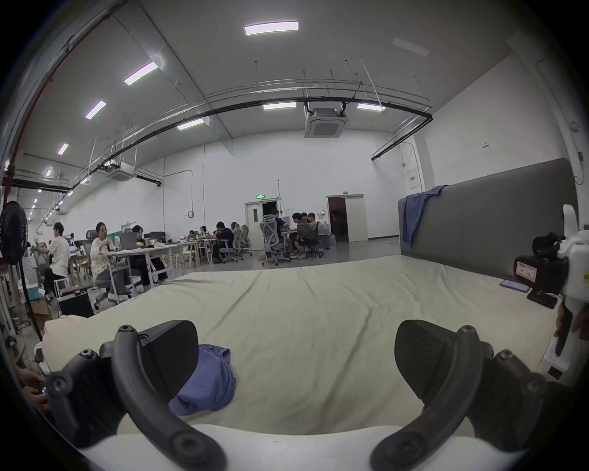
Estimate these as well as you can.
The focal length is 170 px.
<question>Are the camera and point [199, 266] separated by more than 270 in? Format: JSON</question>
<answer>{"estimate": false}</answer>
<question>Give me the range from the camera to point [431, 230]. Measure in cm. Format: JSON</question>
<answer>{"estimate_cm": 96.5}</answer>
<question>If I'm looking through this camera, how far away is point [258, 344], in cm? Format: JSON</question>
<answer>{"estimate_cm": 43.0}</answer>
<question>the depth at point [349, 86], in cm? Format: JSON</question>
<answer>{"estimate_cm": 365.9}</answer>
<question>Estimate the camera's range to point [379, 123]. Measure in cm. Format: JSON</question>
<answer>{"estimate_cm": 628.9}</answer>
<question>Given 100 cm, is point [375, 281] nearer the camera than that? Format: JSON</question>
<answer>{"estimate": true}</answer>
